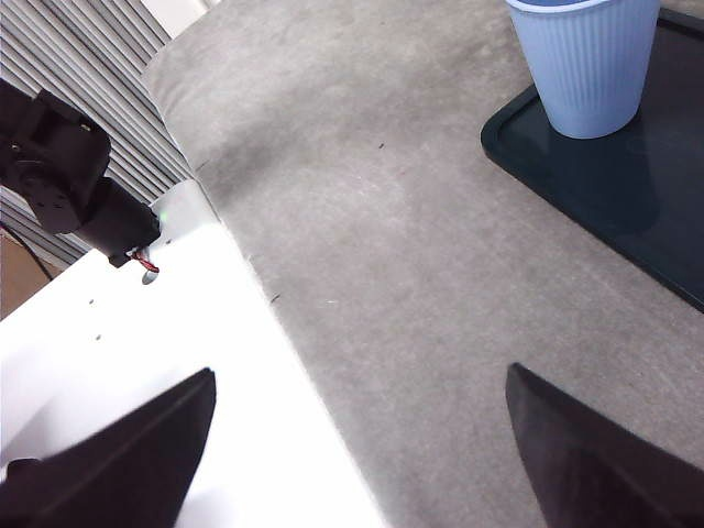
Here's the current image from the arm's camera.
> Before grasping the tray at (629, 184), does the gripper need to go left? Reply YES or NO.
NO
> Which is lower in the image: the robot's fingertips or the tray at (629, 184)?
the robot's fingertips
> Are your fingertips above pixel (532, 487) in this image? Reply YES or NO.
YES
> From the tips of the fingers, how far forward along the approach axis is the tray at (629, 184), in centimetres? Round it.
19 centimetres
